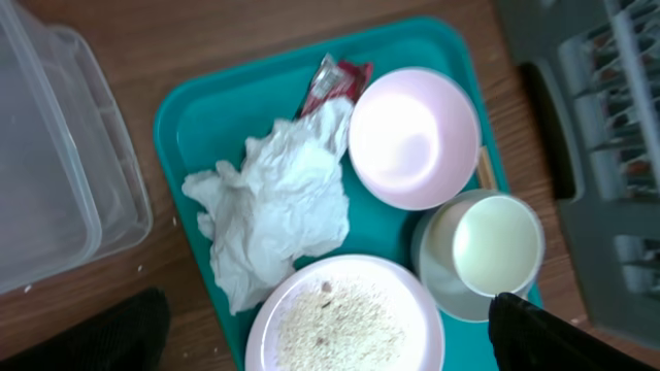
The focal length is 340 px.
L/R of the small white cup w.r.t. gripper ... right
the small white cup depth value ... 29 cm
